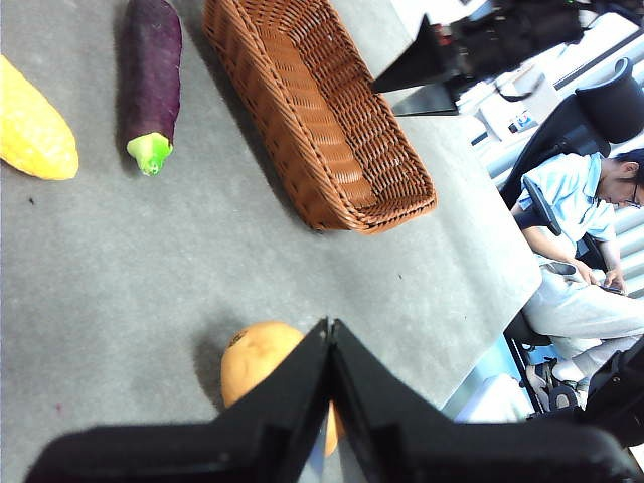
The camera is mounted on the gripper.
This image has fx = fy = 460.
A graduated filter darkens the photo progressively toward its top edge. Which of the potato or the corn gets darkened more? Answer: The corn.
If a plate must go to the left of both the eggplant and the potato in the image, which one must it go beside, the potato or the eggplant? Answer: The eggplant.
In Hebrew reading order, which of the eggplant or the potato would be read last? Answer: The eggplant.
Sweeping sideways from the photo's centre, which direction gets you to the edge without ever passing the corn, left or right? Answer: Right.
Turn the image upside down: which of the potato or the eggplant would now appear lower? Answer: The eggplant.
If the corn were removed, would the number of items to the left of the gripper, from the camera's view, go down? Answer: Yes.
